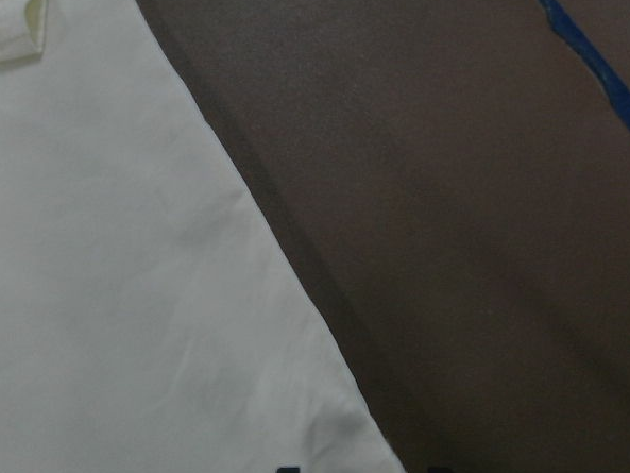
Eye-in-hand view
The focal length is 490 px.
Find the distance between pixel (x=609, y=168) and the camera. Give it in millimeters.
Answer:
183mm
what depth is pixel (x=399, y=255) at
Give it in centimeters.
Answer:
18.2cm
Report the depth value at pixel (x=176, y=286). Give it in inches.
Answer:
7.3in
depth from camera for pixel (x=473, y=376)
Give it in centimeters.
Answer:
16.9cm
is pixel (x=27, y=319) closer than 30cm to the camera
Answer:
yes
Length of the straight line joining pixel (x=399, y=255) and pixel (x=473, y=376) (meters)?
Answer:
0.049m
